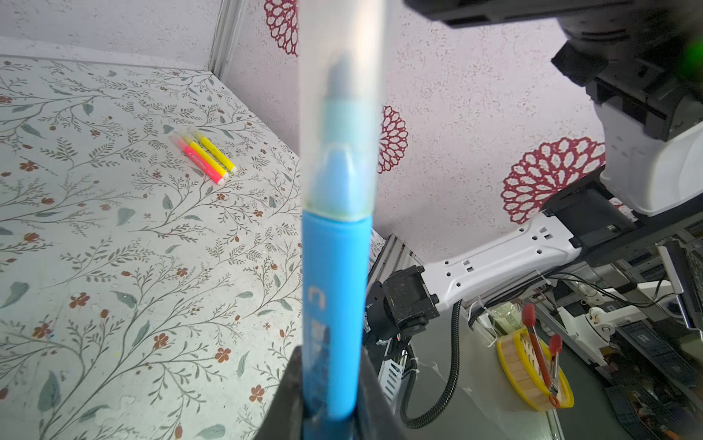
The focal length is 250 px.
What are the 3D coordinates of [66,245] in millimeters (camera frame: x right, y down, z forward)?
(-323, 32, 301)

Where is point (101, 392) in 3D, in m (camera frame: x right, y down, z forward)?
(-0.228, 0.164, 0.244)

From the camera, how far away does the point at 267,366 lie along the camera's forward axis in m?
0.34

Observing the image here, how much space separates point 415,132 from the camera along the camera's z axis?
0.61 meters

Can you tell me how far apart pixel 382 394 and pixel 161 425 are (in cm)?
30.6

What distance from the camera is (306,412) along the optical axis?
66 mm

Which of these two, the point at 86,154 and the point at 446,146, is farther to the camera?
the point at 446,146

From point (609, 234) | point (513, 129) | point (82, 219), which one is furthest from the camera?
point (513, 129)

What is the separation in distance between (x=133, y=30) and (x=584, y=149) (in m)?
0.99

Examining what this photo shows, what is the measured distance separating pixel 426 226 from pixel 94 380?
2.223 ft

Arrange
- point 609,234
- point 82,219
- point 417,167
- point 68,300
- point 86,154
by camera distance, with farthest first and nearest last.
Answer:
point 417,167
point 86,154
point 82,219
point 609,234
point 68,300

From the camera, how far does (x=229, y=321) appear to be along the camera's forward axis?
0.35 m

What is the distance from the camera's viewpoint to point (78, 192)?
0.34 meters

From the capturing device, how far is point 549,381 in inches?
22.39

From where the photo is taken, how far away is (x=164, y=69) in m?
0.63

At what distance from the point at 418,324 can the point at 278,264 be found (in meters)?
0.25

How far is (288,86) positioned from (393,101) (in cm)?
31.3

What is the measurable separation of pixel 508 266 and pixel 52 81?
794 millimetres

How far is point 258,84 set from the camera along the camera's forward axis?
762 millimetres

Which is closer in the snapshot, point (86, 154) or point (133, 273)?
point (133, 273)

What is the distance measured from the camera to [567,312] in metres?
0.98

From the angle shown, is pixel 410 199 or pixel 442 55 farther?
pixel 410 199

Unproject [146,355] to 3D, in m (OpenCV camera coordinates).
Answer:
(-0.209, 0.147, 0.279)
